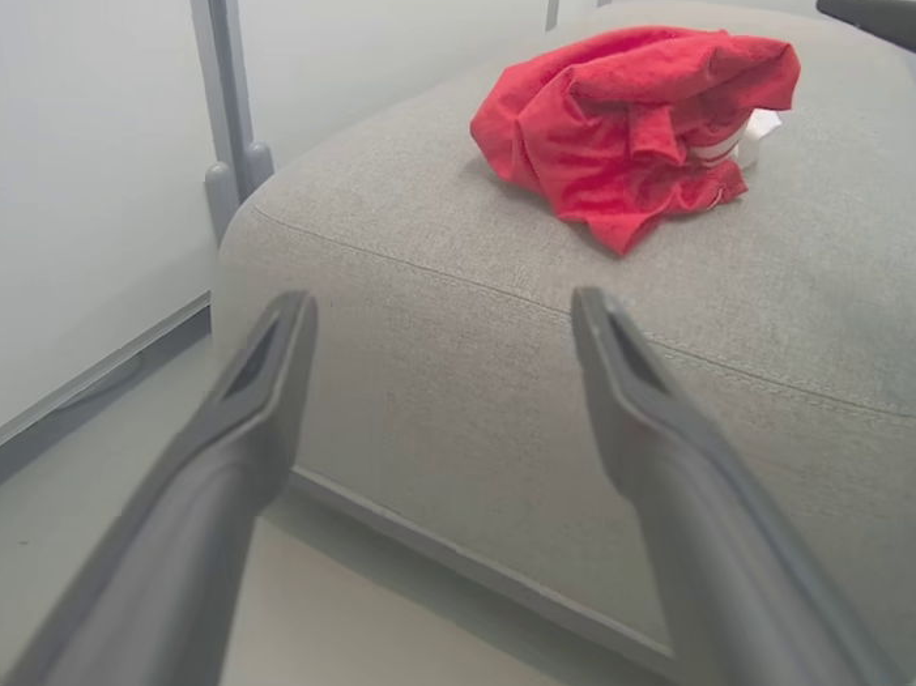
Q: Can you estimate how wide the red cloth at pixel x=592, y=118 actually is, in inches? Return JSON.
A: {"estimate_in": 7.3}
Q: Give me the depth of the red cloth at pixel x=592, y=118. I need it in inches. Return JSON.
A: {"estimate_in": 15.9}
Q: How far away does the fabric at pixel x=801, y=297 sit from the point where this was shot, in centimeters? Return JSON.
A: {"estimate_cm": 36.8}
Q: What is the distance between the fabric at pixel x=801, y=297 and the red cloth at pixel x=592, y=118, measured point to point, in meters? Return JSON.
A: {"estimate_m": 0.163}
